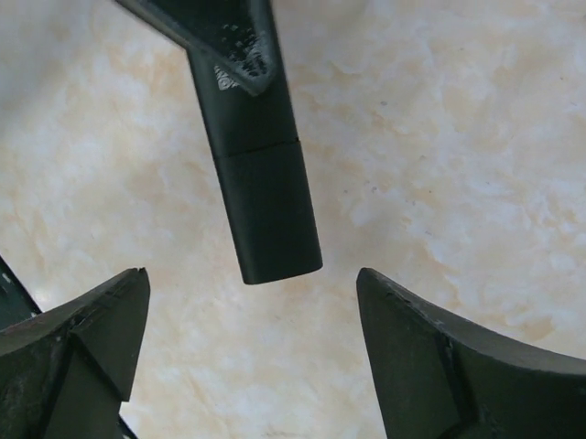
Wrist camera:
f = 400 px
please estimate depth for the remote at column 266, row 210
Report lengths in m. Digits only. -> 0.178
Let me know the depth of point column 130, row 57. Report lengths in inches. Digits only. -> 12.2
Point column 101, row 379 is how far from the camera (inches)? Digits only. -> 3.9
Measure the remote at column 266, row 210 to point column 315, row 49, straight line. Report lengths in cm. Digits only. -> 16.8
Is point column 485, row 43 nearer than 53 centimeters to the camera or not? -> yes
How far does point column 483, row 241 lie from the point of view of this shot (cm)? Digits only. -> 27.4
